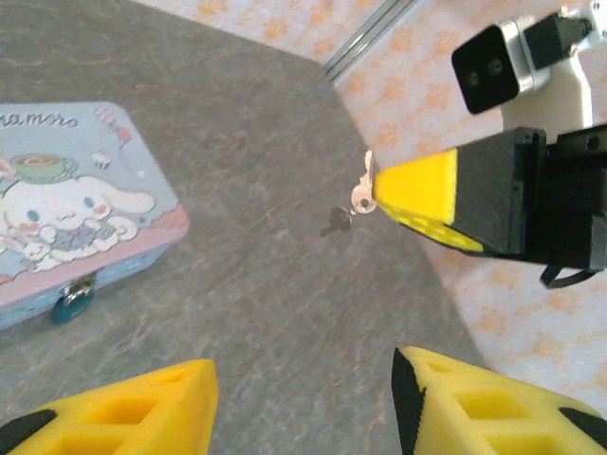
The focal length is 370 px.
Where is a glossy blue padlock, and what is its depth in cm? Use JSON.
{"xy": [71, 304], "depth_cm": 26.2}
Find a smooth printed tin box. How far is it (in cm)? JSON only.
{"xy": [76, 204], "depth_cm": 24.9}
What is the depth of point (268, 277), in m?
0.434
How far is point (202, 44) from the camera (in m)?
0.563
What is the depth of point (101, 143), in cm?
28.2
